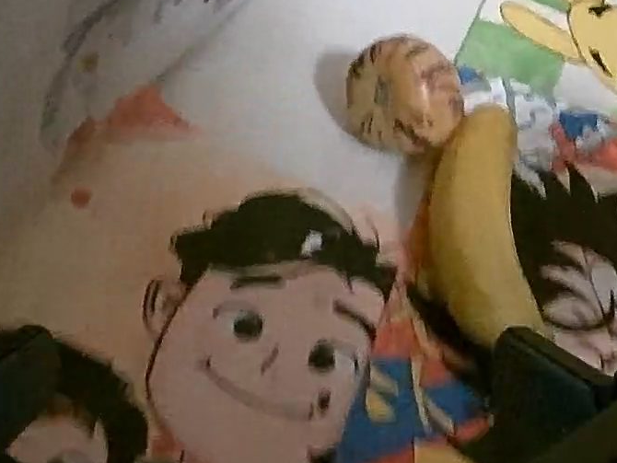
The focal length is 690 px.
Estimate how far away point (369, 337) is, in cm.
23.9
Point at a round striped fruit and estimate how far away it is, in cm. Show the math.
Pixel: (404, 96)
Opposite edges: (404, 34), (404, 156)
Size in the image = 156 − 34 = 122 px
Real size ≈ 5.2 cm
Distance = focal length × real size ÷ size in the image = 690 × 5.2 ÷ 122 = 29.4 cm
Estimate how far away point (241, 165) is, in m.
0.284
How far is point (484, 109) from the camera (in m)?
0.300
